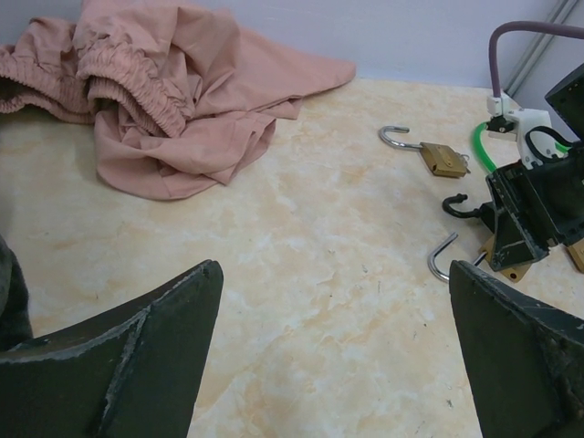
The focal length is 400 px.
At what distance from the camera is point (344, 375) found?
0.317 meters

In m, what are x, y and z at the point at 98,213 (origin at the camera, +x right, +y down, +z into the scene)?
(-0.173, -0.005, 0.374)

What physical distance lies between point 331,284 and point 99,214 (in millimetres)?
220

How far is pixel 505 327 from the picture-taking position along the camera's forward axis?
9.3cm

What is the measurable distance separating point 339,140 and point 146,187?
271 mm

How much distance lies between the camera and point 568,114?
0.312m

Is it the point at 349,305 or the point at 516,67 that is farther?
the point at 516,67

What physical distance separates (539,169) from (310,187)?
245 millimetres

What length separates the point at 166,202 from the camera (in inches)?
15.80

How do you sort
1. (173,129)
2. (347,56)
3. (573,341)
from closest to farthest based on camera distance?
(573,341), (173,129), (347,56)

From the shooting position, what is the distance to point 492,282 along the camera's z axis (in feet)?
0.357

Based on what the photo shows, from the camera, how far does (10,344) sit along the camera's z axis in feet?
0.896

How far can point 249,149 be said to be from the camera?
17.91 inches

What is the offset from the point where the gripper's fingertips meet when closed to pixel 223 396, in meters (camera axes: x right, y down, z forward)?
(-0.065, 0.108, 0.140)

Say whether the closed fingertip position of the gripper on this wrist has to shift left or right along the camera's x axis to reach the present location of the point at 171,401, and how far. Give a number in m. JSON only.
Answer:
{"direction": "left", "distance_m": 0.048}

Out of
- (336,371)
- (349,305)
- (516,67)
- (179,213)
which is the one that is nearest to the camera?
(336,371)

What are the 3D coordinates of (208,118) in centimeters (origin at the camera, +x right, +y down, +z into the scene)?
(-9.8, -12.0, 48.0)

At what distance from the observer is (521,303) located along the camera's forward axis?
3.65 inches

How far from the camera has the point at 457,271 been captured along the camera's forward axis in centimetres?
13.1

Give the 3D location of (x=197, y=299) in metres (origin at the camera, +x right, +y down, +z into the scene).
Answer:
(-0.029, 0.025, 0.126)

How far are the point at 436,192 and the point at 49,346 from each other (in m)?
0.509

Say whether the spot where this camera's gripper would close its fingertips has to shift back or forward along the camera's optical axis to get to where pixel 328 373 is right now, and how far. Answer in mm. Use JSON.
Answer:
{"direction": "forward", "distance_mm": 167}

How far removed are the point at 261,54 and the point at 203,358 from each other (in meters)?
0.543

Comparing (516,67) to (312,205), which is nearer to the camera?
(312,205)

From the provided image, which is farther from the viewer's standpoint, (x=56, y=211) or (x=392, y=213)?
(x=392, y=213)

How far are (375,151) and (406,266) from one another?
7.99 inches

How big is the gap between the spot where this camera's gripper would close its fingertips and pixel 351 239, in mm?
279
